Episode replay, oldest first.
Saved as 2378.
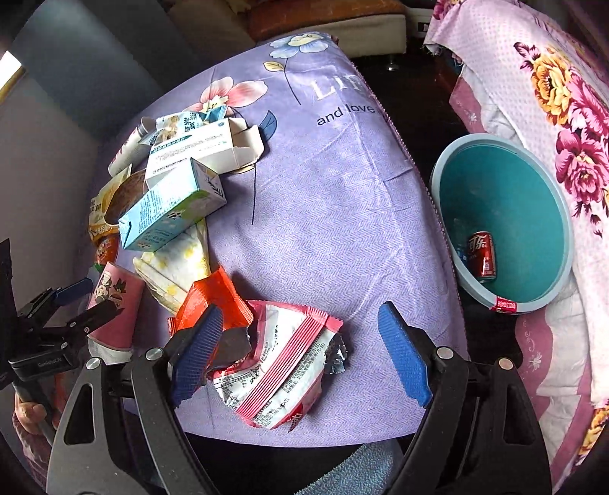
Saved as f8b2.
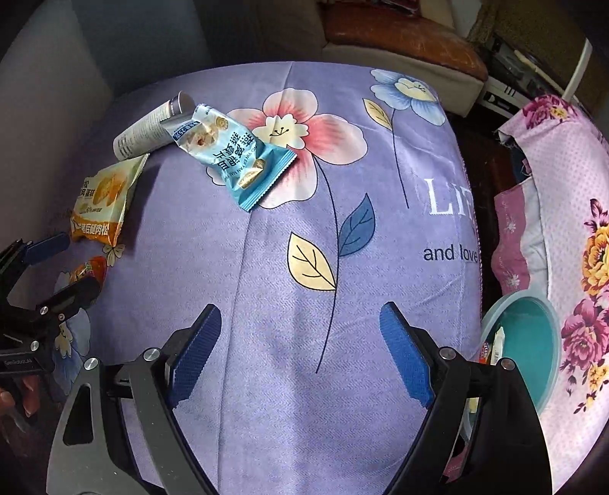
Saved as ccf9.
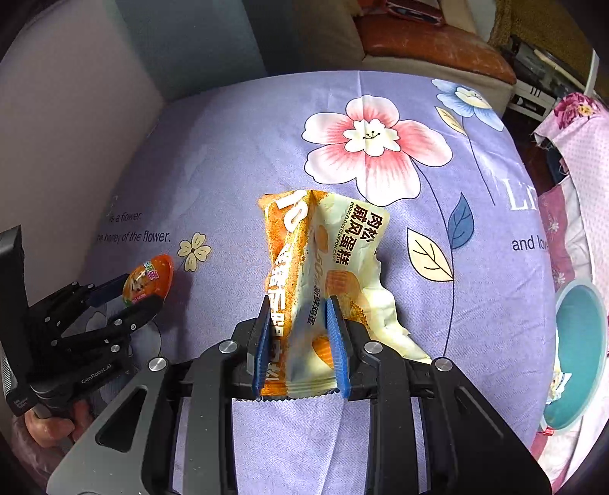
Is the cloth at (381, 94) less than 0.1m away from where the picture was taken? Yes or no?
No
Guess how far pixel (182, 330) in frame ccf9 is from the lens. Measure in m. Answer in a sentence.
From the lens, pixel (182, 330) in frame ccf9 is about 0.19m away.
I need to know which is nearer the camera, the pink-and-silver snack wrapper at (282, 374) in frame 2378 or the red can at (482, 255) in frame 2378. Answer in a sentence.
In the comparison between the pink-and-silver snack wrapper at (282, 374) in frame 2378 and the red can at (482, 255) in frame 2378, the closer to the camera is the pink-and-silver snack wrapper.
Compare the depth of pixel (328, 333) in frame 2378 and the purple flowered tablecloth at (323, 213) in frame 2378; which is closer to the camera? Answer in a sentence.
From the camera's viewpoint, the closer of pixel (328, 333) in frame 2378 and the purple flowered tablecloth at (323, 213) in frame 2378 is pixel (328, 333) in frame 2378.
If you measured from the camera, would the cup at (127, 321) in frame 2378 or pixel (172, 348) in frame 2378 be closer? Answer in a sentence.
Of the cup at (127, 321) in frame 2378 and pixel (172, 348) in frame 2378, the shallower in depth is pixel (172, 348) in frame 2378.
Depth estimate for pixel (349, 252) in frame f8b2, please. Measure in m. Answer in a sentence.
In camera coordinates, pixel (349, 252) in frame f8b2 has a depth of 0.19m.
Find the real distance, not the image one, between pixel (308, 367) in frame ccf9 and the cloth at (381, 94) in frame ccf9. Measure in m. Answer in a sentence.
Measured point to point, pixel (308, 367) in frame ccf9 and the cloth at (381, 94) in frame ccf9 are 0.33m apart.
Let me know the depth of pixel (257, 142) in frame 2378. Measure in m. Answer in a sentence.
The estimated depth of pixel (257, 142) in frame 2378 from the camera is 0.23m.
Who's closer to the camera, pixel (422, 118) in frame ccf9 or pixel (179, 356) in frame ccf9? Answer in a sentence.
Of pixel (179, 356) in frame ccf9 and pixel (422, 118) in frame ccf9, the one nearer the lens is pixel (179, 356) in frame ccf9.
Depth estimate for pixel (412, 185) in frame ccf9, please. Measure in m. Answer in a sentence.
From the look of it, pixel (412, 185) in frame ccf9 is 0.20m from the camera.
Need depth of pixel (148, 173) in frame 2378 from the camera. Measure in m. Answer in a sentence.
Measured from the camera, pixel (148, 173) in frame 2378 is 0.21m away.
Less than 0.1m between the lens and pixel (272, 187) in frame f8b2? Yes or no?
No
